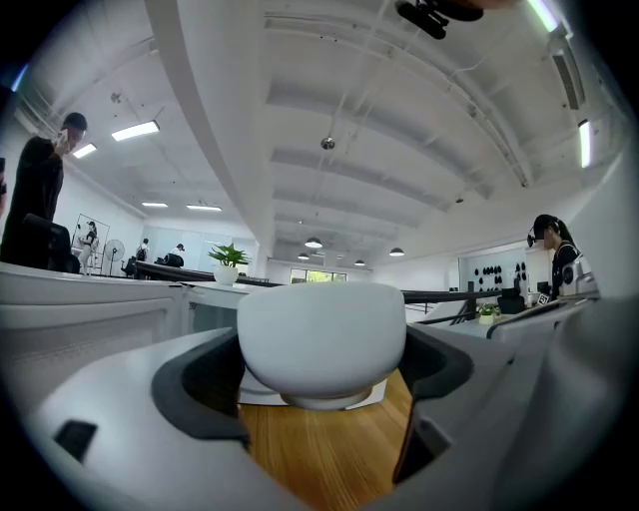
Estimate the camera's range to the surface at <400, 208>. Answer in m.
4.64 metres
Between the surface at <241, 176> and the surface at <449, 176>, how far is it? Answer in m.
4.60 metres
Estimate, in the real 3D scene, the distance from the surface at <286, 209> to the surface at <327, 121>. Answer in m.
3.22 metres
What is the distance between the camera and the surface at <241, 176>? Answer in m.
1.90 metres
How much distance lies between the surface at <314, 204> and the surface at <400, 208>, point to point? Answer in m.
2.93 metres
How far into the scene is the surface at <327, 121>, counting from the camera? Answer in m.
2.15 metres
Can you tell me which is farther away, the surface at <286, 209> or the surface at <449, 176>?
the surface at <286, 209>
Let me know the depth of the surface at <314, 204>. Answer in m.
4.60 metres
